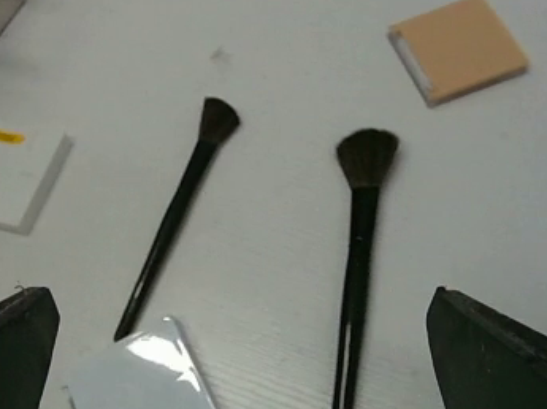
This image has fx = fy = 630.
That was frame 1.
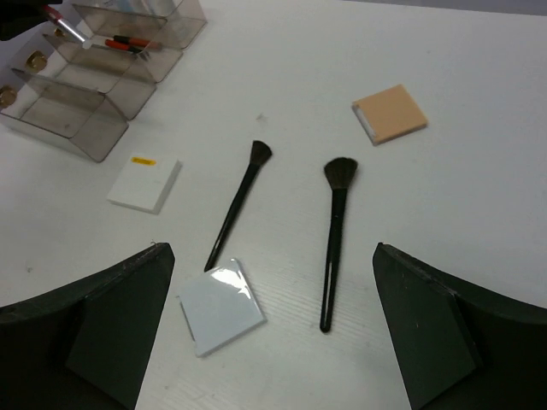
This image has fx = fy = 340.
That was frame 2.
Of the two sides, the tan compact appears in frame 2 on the right.
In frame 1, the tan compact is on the right.
